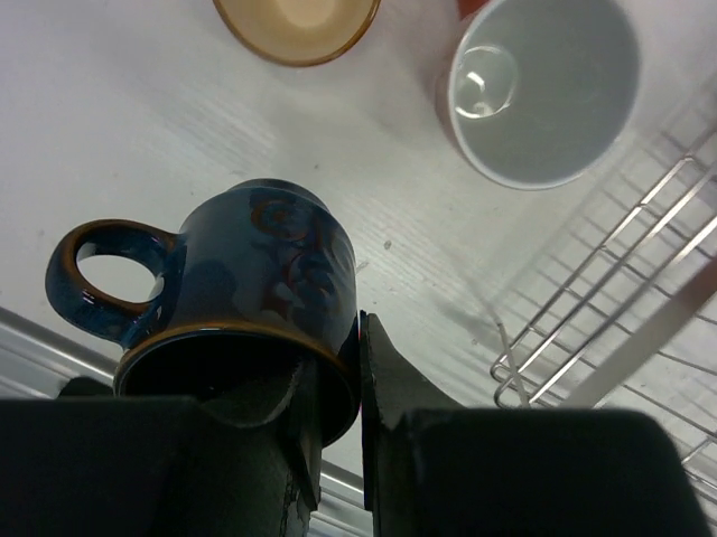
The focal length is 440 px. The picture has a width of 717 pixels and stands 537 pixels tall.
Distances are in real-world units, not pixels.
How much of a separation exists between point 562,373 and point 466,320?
8.6cm

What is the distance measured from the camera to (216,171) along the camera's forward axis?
23.9cm

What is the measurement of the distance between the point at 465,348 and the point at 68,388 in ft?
0.866

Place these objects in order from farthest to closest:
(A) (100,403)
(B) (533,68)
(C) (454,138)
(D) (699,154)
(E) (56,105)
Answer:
(D) (699,154) > (E) (56,105) > (B) (533,68) > (C) (454,138) > (A) (100,403)

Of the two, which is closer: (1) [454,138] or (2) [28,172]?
(1) [454,138]

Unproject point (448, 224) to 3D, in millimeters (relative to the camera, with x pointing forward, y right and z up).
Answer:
(257, 49, 28)

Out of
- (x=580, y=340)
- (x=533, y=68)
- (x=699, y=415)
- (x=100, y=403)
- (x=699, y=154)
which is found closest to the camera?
(x=100, y=403)

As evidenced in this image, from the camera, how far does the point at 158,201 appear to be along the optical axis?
24.5 centimetres

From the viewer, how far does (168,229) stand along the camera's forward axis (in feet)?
0.827

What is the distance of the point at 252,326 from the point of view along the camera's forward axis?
0.099 metres

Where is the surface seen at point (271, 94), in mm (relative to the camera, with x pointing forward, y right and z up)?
(224, -48, 91)

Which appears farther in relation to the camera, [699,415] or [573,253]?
[699,415]

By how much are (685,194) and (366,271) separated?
0.192 meters

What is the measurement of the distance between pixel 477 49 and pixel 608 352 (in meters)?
0.218

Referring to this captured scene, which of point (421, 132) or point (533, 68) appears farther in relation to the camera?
point (421, 132)

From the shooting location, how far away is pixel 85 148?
0.232 metres

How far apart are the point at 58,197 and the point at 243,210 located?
17.7cm

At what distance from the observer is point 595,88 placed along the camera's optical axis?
0.531 ft

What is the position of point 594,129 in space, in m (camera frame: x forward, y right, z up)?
(0.162, 0.085, 0.053)

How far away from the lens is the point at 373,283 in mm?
272

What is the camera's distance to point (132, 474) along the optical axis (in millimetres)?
34

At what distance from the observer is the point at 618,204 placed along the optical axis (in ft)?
0.837

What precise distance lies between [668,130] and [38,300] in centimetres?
38.3
